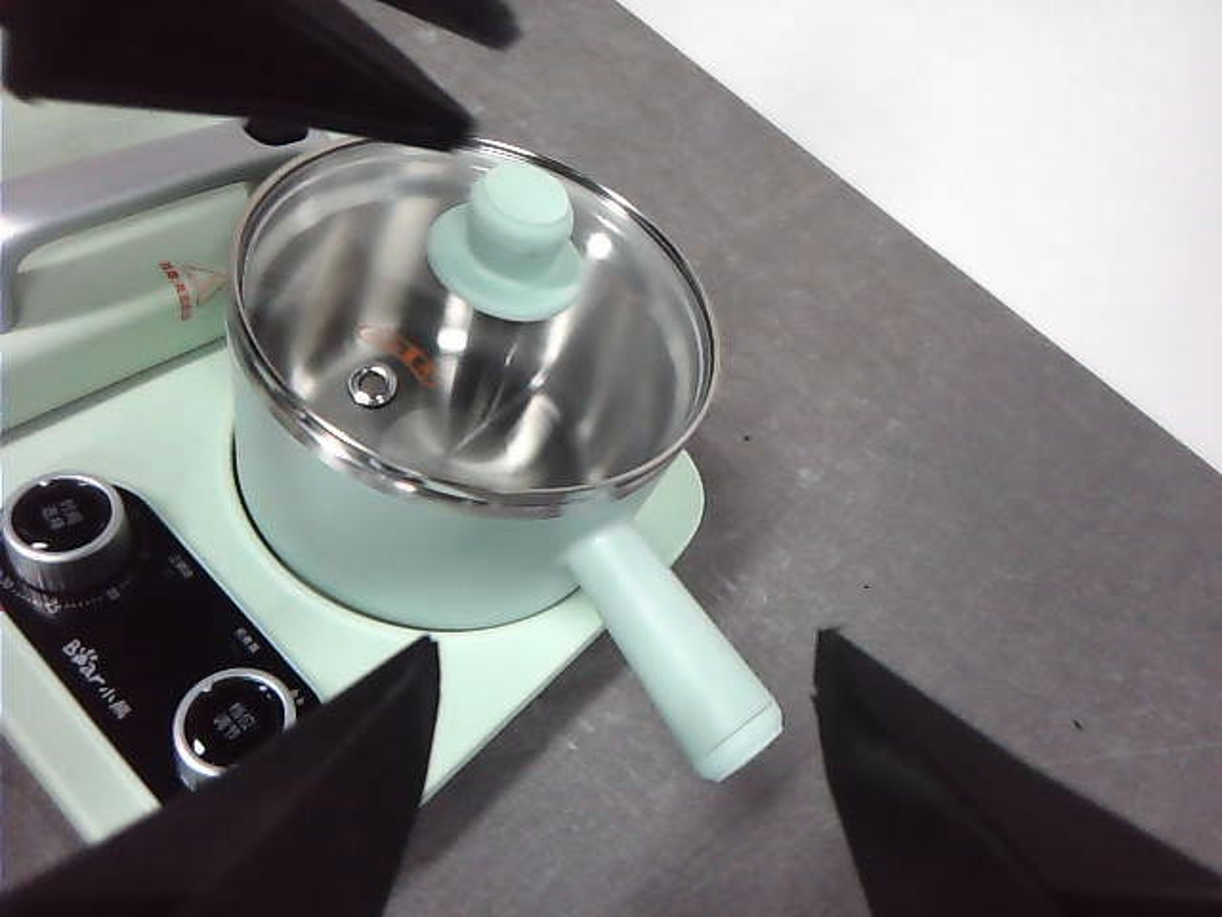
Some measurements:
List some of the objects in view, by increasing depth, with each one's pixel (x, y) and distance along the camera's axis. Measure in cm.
- glass pot lid: [340, 316]; 30.4 cm
- light green pot: [464, 377]; 31.8 cm

